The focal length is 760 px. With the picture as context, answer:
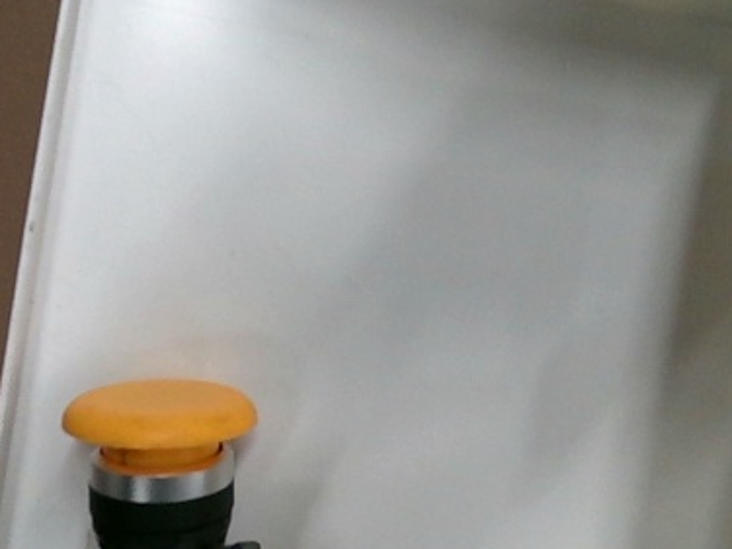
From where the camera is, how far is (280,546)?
0.199 meters

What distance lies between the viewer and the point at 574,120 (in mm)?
211

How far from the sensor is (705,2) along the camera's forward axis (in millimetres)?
207

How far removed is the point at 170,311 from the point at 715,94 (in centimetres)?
16.1

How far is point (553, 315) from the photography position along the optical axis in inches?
8.40

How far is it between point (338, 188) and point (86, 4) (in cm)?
7.6

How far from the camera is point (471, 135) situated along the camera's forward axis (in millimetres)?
204

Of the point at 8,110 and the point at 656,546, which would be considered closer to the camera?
the point at 656,546

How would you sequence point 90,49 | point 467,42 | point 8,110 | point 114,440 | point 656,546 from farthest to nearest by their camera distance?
point 8,110 > point 656,546 > point 467,42 > point 90,49 > point 114,440

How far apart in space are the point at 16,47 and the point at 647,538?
1.114 feet

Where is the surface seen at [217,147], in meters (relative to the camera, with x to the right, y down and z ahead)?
(-0.038, -0.032, 0.188)

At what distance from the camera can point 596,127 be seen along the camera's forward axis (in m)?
0.212

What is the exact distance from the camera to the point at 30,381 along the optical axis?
180 millimetres

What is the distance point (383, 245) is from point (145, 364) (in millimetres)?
69

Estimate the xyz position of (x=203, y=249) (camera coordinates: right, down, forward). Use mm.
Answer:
(-41, -6, 189)

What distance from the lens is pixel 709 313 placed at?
0.224m

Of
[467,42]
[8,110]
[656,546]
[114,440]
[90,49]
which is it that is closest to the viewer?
[114,440]

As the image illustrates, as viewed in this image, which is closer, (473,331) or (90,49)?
(90,49)

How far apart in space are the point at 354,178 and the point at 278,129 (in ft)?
0.076

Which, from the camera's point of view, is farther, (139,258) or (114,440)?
(139,258)

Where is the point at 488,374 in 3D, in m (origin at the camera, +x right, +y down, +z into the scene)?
(0.033, 0.027, 0.210)

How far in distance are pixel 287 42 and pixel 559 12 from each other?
0.074 meters

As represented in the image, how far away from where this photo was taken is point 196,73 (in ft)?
0.611
